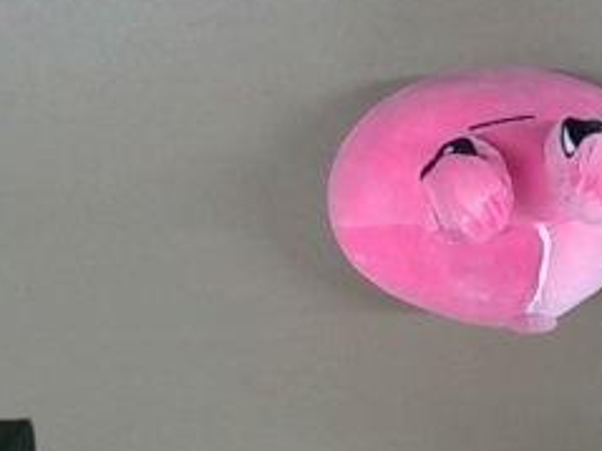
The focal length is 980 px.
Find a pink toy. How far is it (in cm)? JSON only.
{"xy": [499, 197], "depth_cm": 47.6}
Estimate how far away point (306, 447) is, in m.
0.660
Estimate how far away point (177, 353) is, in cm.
65.2
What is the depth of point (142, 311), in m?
0.649
